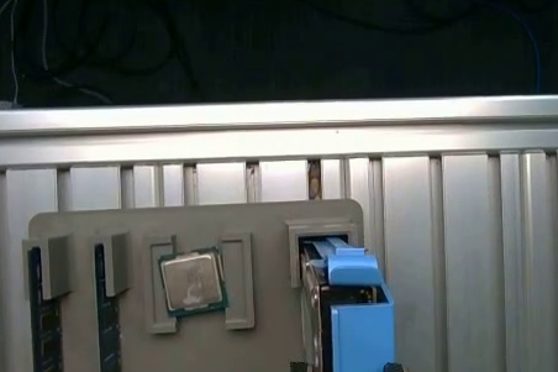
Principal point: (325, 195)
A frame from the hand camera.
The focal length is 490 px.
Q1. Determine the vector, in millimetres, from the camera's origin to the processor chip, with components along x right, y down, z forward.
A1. [-80, 48, 294]

